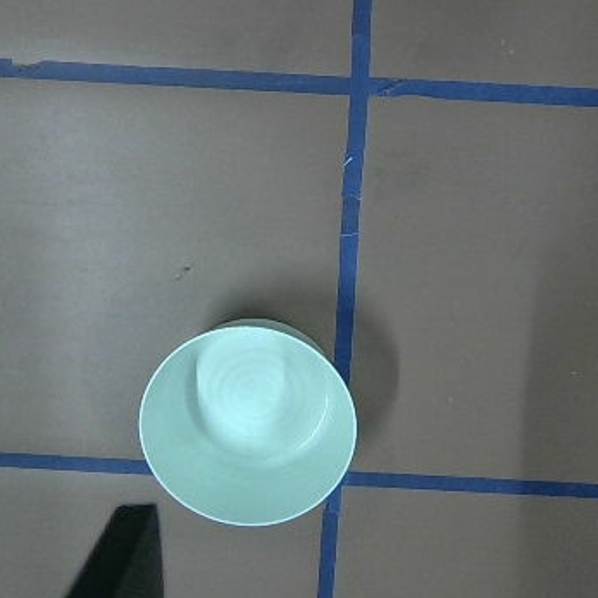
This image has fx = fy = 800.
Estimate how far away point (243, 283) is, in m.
0.475
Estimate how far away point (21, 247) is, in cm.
47.0
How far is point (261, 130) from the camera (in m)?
0.452
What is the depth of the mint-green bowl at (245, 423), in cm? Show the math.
True size ≈ 11.9 cm
Edges: (153, 473), (341, 379)
Size in pixels = √((341 − 153)² + (473 − 379)²) = 210 px
Distance = focal length × true size ÷ size in pixels = 800 × 11.9 ÷ 210 = 45.3 cm
